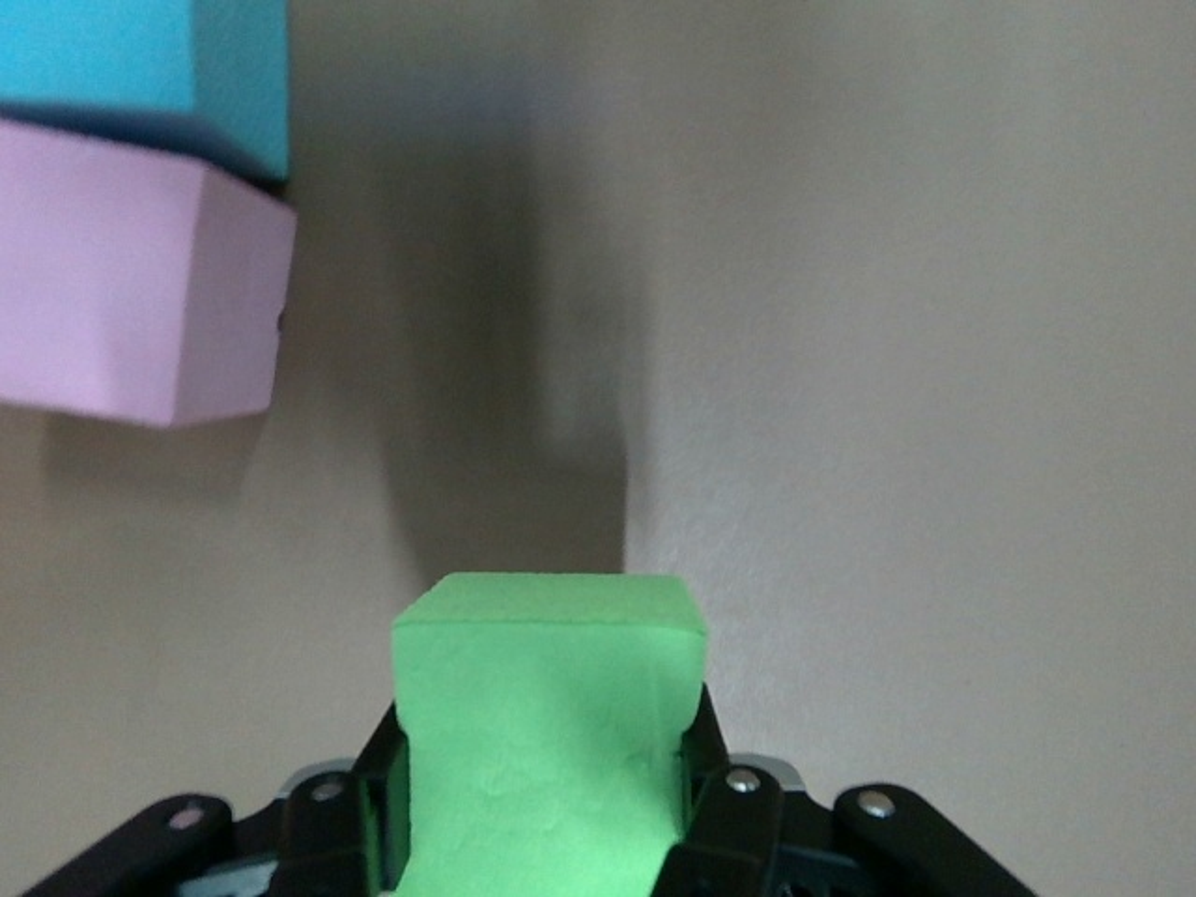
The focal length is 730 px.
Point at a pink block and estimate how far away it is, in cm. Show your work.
Pixel: (146, 262)
Opposite edges: (112, 417), (151, 149)
Apparent span = √((151 − 112)² + (417 − 149)²) = 271 px
Physical span ≈ 6.2 cm
Distance = focal length × physical span / apparent span = 730 × 6.2 / 271 = 16.7 cm
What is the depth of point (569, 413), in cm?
23.3
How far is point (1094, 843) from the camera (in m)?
0.259
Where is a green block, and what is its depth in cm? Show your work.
Pixel: (550, 690)
Opposite edges: (408, 735), (681, 735)
Apparent span = 681 − 408 = 273 px
Physical span ≈ 5.0 cm
Distance = focal length × physical span / apparent span = 730 × 5.0 / 273 = 13.4 cm
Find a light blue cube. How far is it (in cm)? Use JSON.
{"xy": [184, 75], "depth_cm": 16.2}
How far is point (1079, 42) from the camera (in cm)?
23.1
